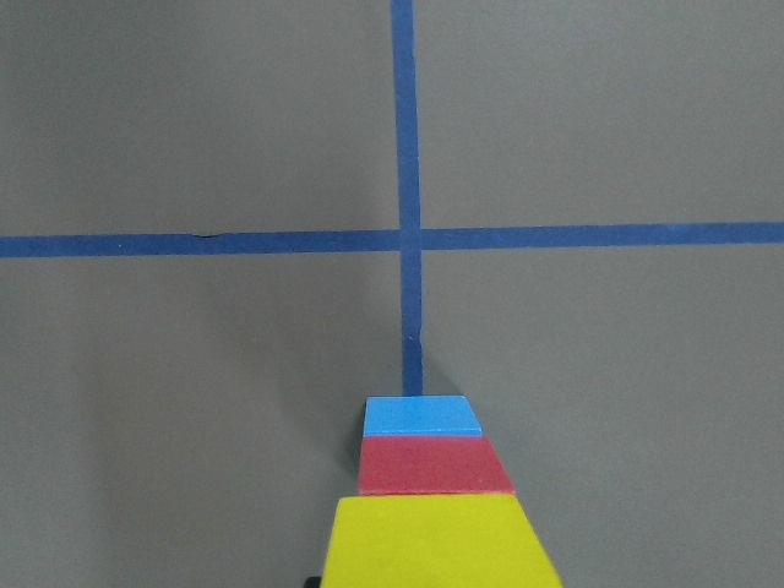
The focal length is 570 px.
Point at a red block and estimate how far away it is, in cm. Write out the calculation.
Pixel: (398, 464)
Edges: (360, 464), (501, 464)
Apparent size = 501 - 360 = 141 px
Physical size ~ 5.1 cm
Distance from the camera = focal length * physical size / apparent size = 570 * 5.1 / 141 = 20.6 cm
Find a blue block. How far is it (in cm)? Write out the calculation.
Pixel: (390, 415)
Edges: (365, 415), (474, 415)
Apparent size = 474 - 365 = 109 px
Physical size ~ 4.8 cm
Distance from the camera = focal length * physical size / apparent size = 570 * 4.8 / 109 = 25.1 cm
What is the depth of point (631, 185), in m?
0.270
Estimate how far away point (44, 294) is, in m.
0.276
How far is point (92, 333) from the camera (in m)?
0.278
